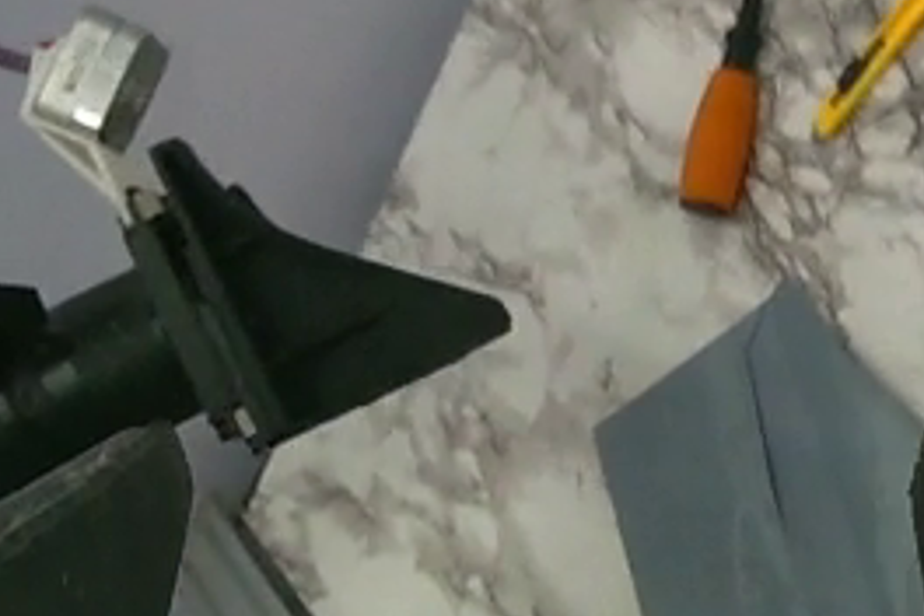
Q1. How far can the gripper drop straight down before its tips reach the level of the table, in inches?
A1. I'd estimate 13.0 inches.

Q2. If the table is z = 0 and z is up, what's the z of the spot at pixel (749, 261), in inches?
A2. Its height is 0.0 inches.

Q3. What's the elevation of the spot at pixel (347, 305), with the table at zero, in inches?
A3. It's 7.9 inches up.

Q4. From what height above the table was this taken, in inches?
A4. It's 16.7 inches up.

